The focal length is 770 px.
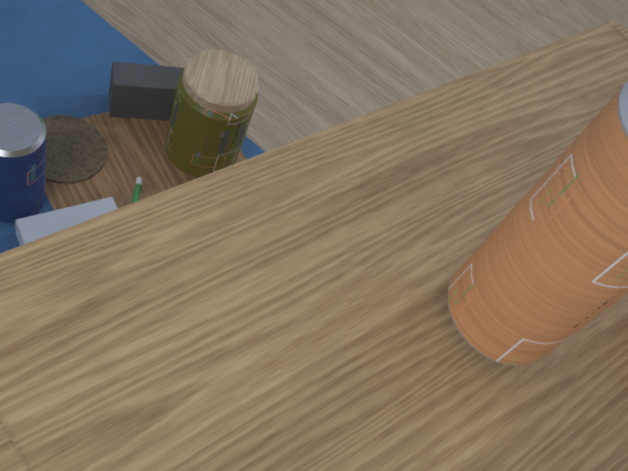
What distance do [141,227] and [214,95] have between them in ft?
1.687

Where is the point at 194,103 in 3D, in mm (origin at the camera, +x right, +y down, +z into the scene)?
(-126, -140, 822)

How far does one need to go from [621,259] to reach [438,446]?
104 mm

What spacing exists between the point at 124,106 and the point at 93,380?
2.230 ft

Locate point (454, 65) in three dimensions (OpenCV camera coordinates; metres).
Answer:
(0.411, -0.497, 2.261)

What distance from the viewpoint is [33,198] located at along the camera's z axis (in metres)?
0.793

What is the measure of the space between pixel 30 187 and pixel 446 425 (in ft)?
1.913

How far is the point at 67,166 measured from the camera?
86.6 centimetres

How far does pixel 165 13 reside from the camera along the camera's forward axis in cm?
202.3

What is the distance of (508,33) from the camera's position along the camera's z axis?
7.945ft

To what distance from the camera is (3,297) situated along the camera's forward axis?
0.287 meters

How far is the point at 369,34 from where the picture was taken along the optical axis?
2.220 metres

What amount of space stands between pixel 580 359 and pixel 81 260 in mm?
223

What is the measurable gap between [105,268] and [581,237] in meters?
0.179

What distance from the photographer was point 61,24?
981 mm

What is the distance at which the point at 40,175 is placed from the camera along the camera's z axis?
77.5 centimetres

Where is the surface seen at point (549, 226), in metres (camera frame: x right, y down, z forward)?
(0.084, -0.003, 0.274)

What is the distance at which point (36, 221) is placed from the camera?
79.1 cm
